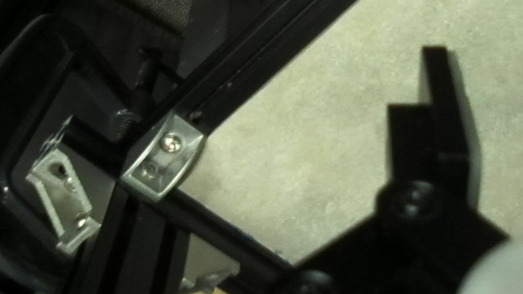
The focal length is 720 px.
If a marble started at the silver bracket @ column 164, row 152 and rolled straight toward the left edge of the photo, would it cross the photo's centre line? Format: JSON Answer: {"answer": "no"}
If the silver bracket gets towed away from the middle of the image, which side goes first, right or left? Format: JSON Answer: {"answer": "left"}
